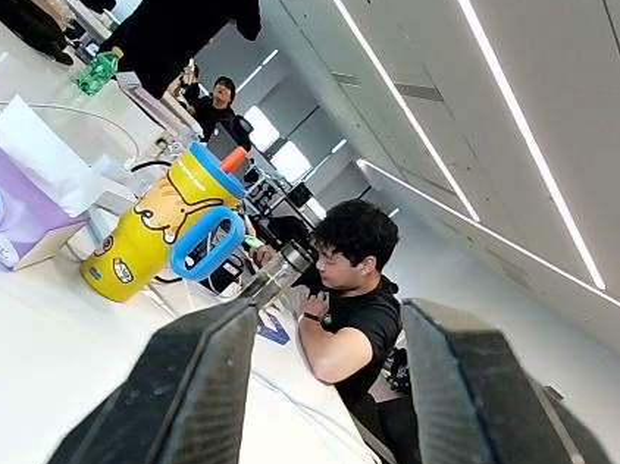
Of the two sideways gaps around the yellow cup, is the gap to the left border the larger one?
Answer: No
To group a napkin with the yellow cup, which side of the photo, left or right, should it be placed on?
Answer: Left
